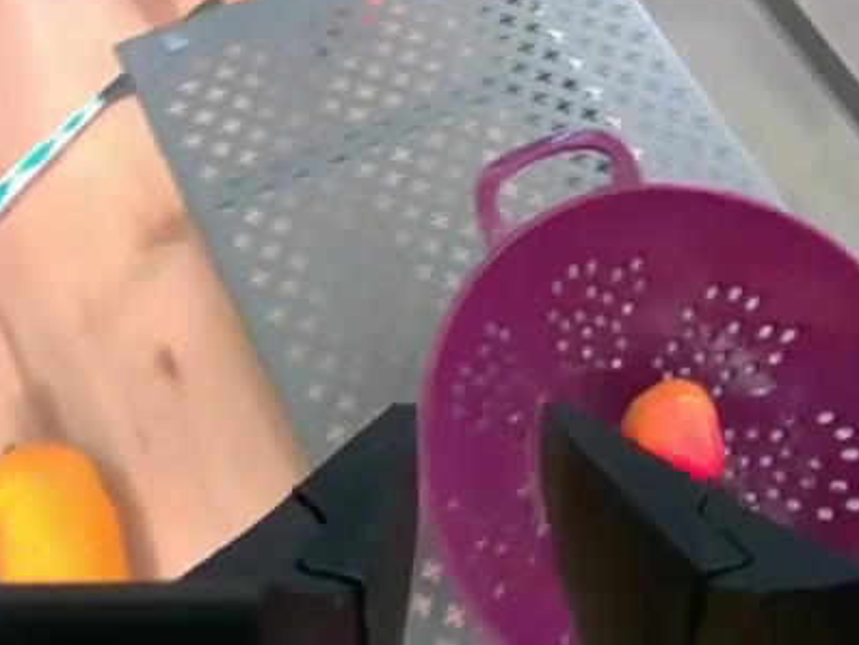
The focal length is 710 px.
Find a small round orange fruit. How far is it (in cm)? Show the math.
Pixel: (674, 414)
Edge pixels: (640, 397), (723, 447)
Apparent size = √((723 − 640)² + (447 − 397)²) = 97 px
Physical size ≈ 3.0 cm
Depth = focal length × physical size ÷ apparent size = 710 × 3.0 ÷ 97 = 22.0 cm
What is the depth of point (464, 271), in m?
0.269
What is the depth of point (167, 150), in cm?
27.4
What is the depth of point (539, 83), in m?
0.298
